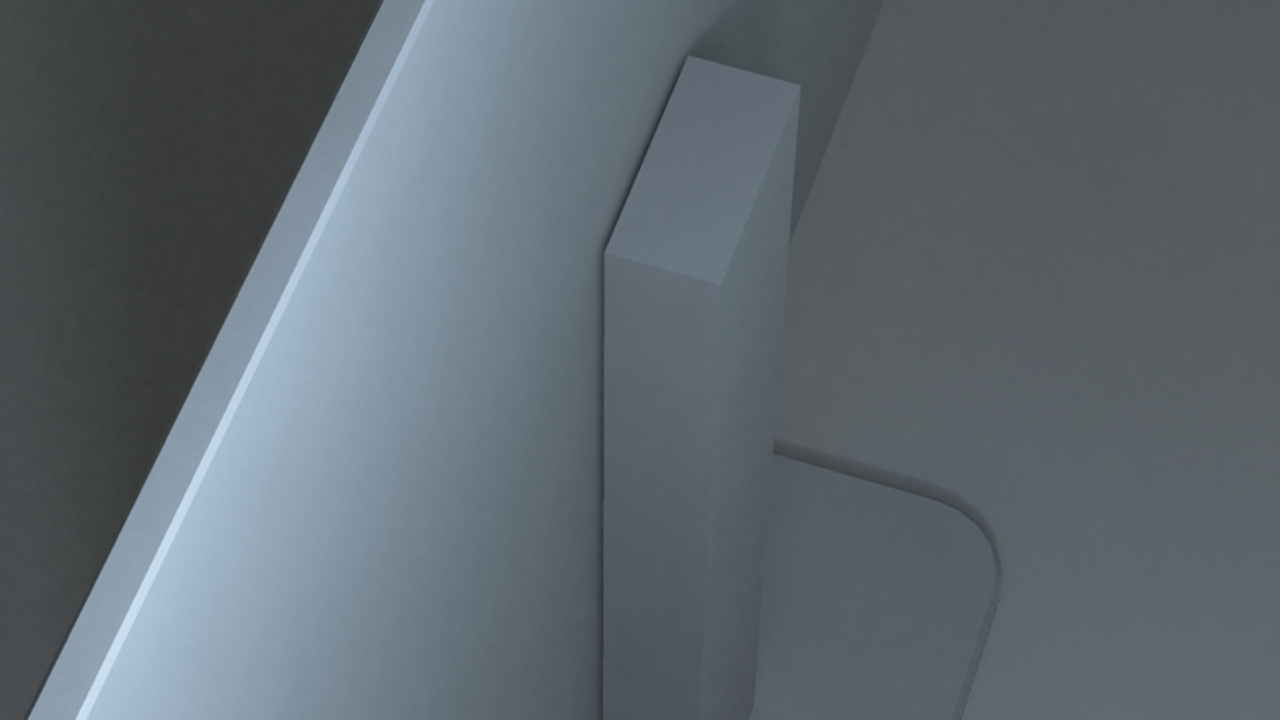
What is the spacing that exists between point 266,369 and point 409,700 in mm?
167

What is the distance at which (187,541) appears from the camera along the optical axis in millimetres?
494

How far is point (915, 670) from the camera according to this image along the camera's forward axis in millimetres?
974

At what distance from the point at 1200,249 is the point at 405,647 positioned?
1.577ft

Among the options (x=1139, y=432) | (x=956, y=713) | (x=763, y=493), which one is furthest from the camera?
(x=1139, y=432)

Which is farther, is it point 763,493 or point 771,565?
point 771,565

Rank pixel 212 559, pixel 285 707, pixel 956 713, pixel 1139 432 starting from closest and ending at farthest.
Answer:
pixel 212 559 < pixel 285 707 < pixel 956 713 < pixel 1139 432

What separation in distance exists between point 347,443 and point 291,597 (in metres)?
0.027

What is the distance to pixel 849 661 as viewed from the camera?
0.975 m

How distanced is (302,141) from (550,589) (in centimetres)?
34.9

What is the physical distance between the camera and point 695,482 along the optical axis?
779mm

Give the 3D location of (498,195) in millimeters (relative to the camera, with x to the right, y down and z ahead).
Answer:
(-25, -29, 620)

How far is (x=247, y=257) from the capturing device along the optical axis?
106.4 centimetres

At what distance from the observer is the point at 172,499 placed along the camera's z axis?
1.606 feet

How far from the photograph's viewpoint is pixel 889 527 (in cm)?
100.0

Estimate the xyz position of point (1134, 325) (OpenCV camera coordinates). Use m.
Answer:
(0.148, -0.010, 1.053)

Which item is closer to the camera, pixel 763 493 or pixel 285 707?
pixel 285 707

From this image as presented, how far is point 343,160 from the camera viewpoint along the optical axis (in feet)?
1.717

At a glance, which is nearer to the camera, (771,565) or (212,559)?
(212,559)

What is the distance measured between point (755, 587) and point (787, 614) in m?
0.085

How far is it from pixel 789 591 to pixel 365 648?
1.254 ft

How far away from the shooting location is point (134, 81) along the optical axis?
1102 mm

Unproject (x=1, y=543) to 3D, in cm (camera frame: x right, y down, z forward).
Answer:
(-18.2, 5.2, 100.6)
